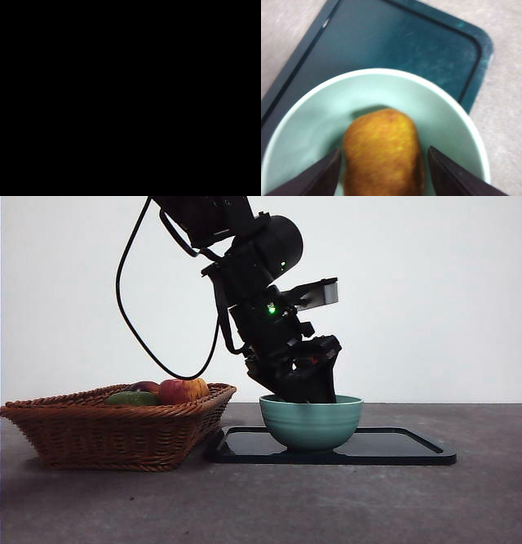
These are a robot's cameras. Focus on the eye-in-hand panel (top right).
- Is the bowl at (313, 126) left or right of the robot hand?
- From the hand's current position, the bowl at (313, 126) is to the left.
- Which horizontal and vertical shift centers the end effector on the golden oval fruit at (383, 159)?
- Along its own axes, the gripper should go toward the golden oval fruit at (383, 159) by 0.1 inches to the left and 0.1 inches down.
- Looking at this photo, what's the depth of the tray at (386, 39)?
- From the lens, the tray at (386, 39) is about 7.5 inches away.
- To aim the TCP right at the tray at (386, 39), is that up or down in the image?
- Seen from the hand camera, aiming at the tray at (386, 39) calls for a shift up.
